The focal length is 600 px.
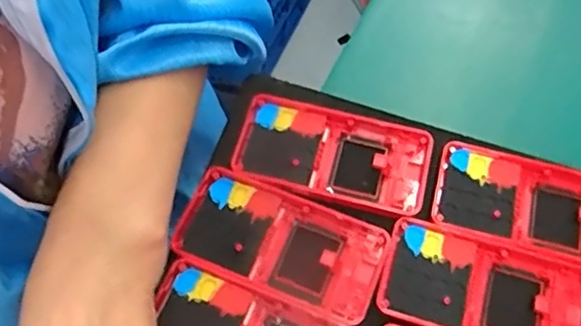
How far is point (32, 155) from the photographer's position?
0.965 feet

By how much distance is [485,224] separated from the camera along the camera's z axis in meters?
0.371

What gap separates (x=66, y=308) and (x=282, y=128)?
0.181 metres

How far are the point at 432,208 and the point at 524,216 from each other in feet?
0.206

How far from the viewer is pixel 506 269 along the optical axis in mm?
364

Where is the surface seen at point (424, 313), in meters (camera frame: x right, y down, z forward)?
(0.078, 0.087, 0.346)

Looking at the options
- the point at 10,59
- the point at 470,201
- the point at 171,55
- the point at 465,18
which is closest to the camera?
the point at 10,59

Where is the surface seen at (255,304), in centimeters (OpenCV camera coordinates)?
(-2.0, 8.2, 34.4)

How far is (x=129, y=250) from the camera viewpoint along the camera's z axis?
29.9 cm

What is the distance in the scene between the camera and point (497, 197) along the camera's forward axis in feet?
1.246

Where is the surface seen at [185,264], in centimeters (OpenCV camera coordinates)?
(-6.2, 6.0, 35.2)

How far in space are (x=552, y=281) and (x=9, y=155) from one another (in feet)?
1.023

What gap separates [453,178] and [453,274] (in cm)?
6.5

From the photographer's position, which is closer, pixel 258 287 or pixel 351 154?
pixel 258 287

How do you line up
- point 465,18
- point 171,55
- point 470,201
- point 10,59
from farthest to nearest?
point 465,18, point 470,201, point 171,55, point 10,59

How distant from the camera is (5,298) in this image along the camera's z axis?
29.9cm

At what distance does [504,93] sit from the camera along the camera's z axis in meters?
1.144

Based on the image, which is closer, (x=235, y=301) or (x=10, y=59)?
(x=10, y=59)

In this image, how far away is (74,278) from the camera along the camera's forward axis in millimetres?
285

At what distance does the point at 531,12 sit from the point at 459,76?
219 millimetres

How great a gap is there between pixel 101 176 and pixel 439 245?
0.655 feet

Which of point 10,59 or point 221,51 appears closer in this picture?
point 10,59

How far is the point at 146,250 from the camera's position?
0.303 meters
